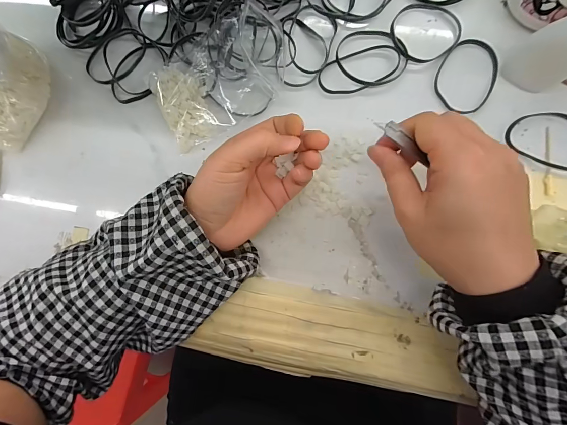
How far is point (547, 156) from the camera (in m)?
0.262
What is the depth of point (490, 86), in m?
0.278
